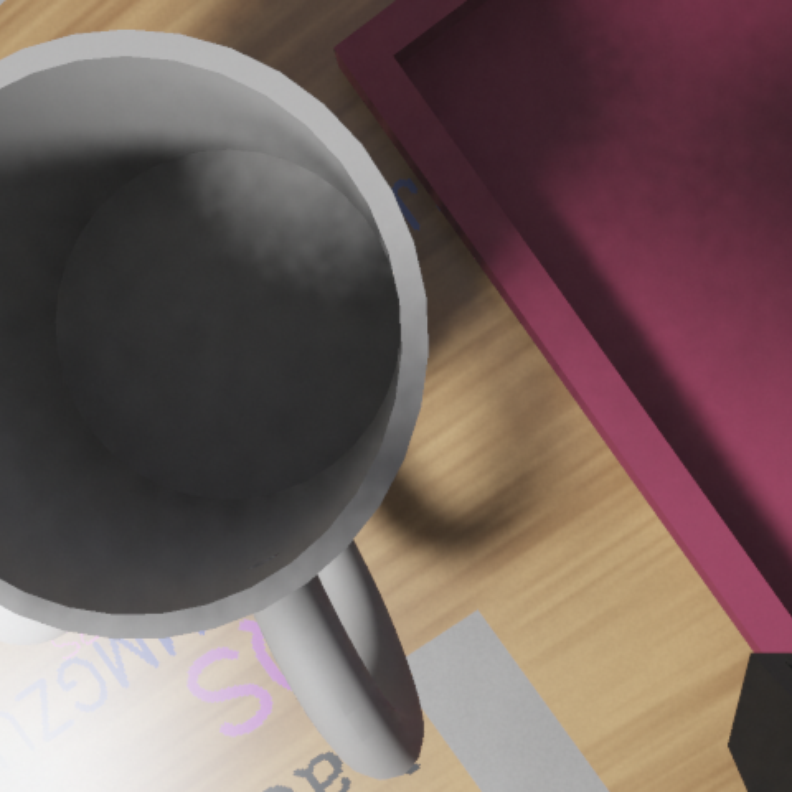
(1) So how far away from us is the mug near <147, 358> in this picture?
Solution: 8.4 in.
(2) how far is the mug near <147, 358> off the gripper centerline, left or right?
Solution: 1.0 in to the left.
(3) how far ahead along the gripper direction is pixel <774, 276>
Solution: 3.7 in.
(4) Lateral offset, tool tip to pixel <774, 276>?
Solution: 3.4 in to the right.
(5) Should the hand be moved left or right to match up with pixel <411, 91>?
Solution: Right.
